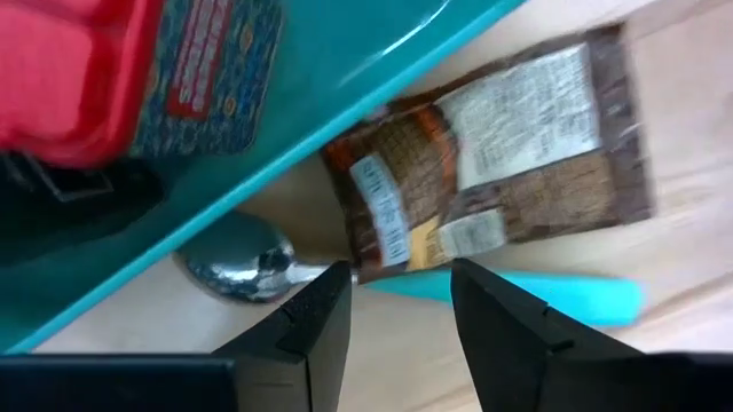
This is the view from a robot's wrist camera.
<question>what's the forward distance to the teal-handled spoon located at x=584, y=299 from the fingertips along the gripper's pointing direction
1: 27 mm 2: 106 mm 3: 43 mm 4: 67 mm</question>
<answer>1</answer>
<question>In the left-right direction, how far is the teal-handled spoon located at x=584, y=299 from the fingers?
1: left: 74 mm 2: right: 74 mm</question>
<answer>2</answer>
<question>Test item: indicate whether the red packet located at x=69, y=69 is located left or right of the gripper.
1: right 2: left</question>
<answer>2</answer>
<question>My fingers vs the brown food packet located at x=493, y=149: how far apart, left to right?
1: right: 35 mm 2: left: 35 mm</question>
<answer>1</answer>
<question>Tell me the along-axis distance from the gripper's tips to the brown food packet located at x=493, y=149.
1: 58 mm 2: 39 mm 3: 85 mm</question>
<answer>2</answer>
